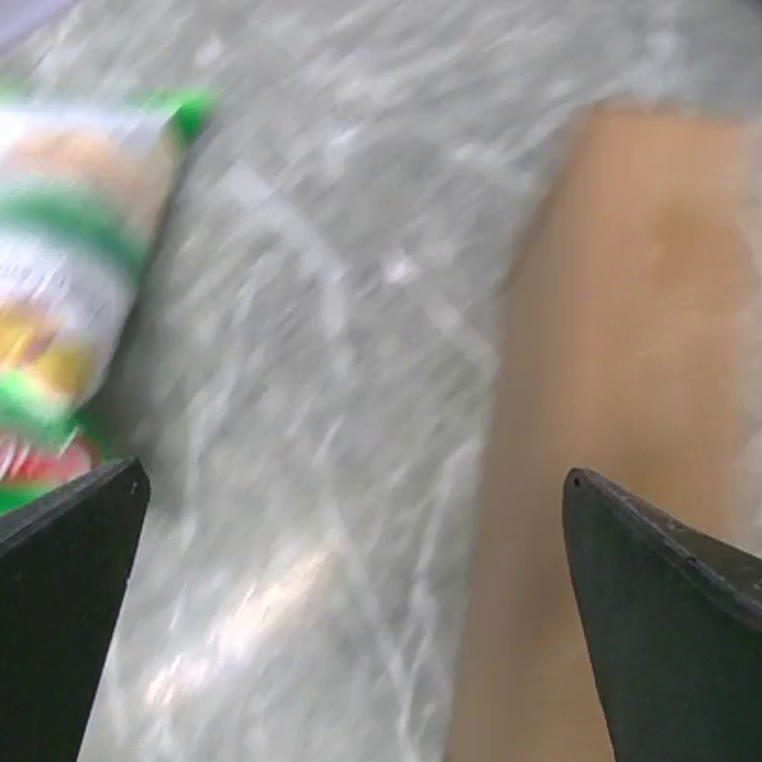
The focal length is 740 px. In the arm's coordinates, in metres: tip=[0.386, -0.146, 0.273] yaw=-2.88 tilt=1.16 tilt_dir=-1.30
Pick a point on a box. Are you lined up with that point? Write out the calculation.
Box: at (633, 276)
Going straight down, the gripper lands at: (383, 559)
Gap right in the picture ≈ 0.084 m
Gap up in the picture ≈ 0.077 m
Picture right, in the arm's axes = (cos(yaw), sin(yaw)) = (cos(-2.88), sin(-2.88)) = (-0.966, -0.259)
Picture up, in the arm's axes = (-sin(yaw), cos(yaw)) = (0.259, -0.966)
Move = gap right · picture right + gap up · picture up = 0.084 · (-0.966, -0.259) + 0.077 · (0.259, -0.966) = (-0.061, -0.096) m
Target = tip + move = (0.386, -0.146) + (-0.061, -0.096) = (0.325, -0.242) m
Distance to move = √((-0.061)² + (-0.096)²) = 0.114 m
Lined up (within 0.02 m)? 0.114 ≥ 0.02, so no
